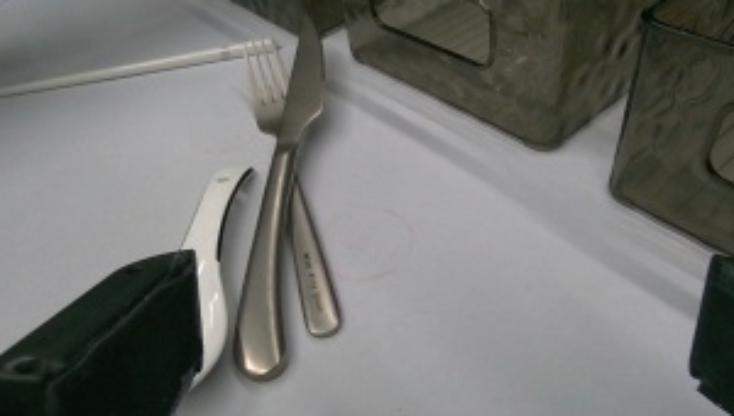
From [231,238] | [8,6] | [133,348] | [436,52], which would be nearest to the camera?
[133,348]

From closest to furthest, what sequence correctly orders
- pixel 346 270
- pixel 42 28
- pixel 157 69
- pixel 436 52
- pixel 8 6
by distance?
pixel 346 270
pixel 436 52
pixel 157 69
pixel 42 28
pixel 8 6

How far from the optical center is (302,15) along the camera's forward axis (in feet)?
1.123

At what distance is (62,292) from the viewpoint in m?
0.224

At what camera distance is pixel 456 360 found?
17.3cm

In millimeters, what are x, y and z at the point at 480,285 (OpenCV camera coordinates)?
(42, 28, 193)

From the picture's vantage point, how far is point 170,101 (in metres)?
0.325

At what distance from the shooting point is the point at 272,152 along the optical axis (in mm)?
272

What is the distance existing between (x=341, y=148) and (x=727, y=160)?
0.173m

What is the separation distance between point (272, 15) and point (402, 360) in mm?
280

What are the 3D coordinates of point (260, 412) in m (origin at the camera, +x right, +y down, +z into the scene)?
(-0.034, 0.066, 0.171)

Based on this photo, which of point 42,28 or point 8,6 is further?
point 8,6

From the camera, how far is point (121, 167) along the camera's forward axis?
0.927 ft

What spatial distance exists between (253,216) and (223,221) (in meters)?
0.018

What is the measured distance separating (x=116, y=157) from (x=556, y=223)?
0.227m

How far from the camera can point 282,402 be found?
172mm

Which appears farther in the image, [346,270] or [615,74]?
[615,74]

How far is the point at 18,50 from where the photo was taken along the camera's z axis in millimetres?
413

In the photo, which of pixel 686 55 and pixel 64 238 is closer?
pixel 686 55

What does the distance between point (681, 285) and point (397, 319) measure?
100 millimetres

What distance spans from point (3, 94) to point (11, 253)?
167 mm

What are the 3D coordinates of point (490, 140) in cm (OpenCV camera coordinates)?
(5.9, -3.2, 25.2)

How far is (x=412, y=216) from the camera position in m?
0.224
